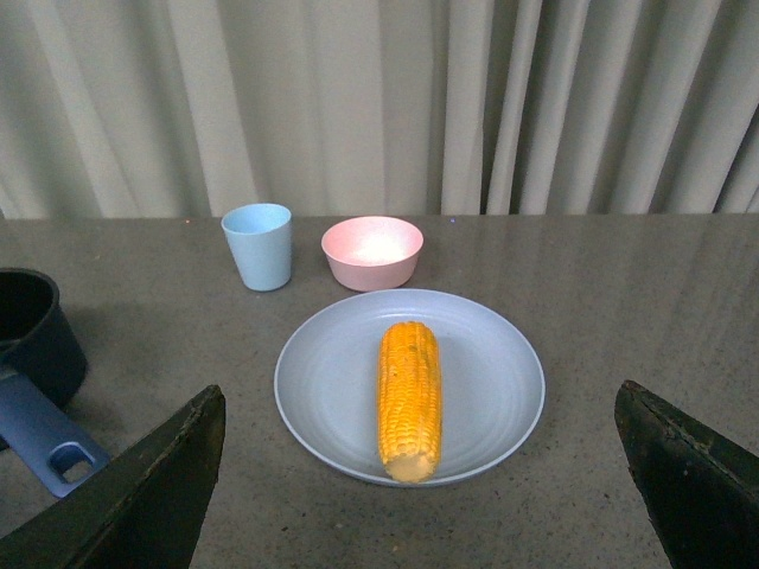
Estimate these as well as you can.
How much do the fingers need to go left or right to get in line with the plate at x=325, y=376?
Should be 2.3 in to the left.

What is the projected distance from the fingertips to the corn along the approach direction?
7.4 in in the pointing direction.

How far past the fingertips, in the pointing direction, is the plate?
About 10.0 in along the axis.

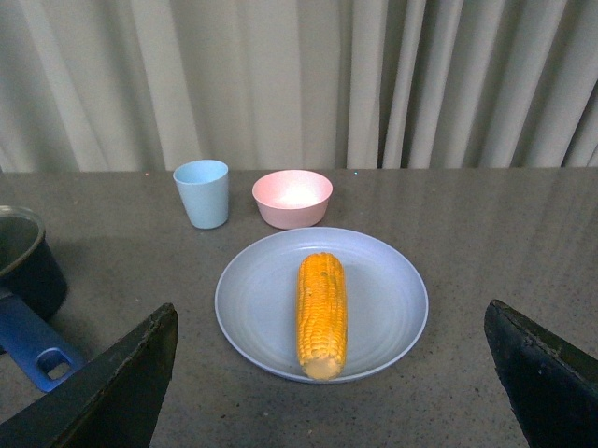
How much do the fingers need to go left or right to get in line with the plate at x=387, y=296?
Should be 3.5 in to the right.

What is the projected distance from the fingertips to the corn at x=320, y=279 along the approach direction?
8.8 in in the pointing direction.

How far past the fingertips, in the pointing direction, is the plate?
About 9.7 in along the axis.

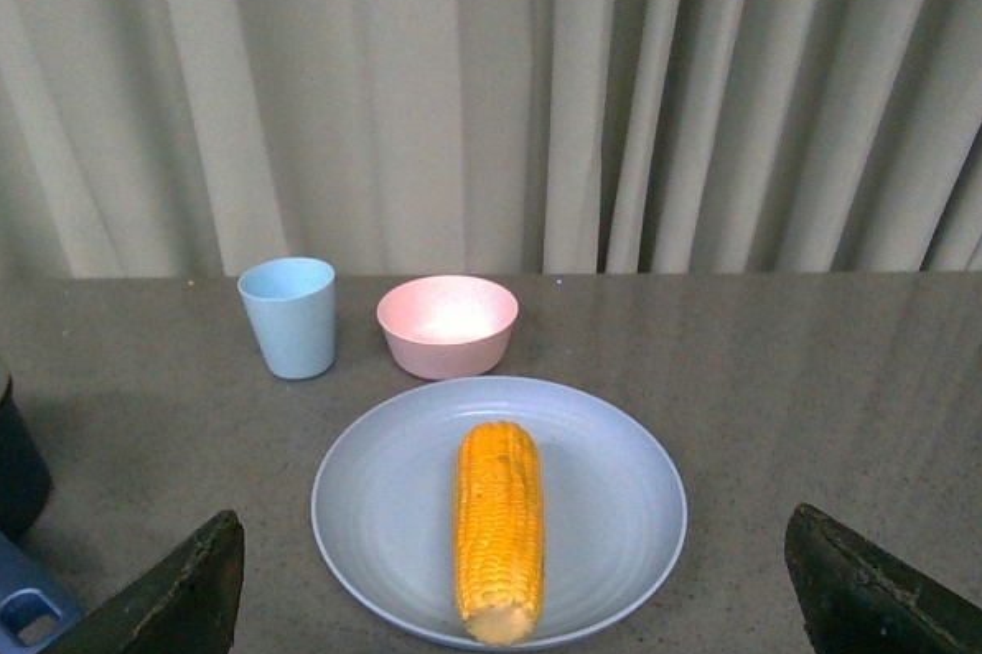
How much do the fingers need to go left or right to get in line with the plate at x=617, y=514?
Should be 3.5 in to the right.

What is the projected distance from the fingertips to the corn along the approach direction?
7.4 in in the pointing direction.

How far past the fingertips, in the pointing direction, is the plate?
About 9.3 in along the axis.

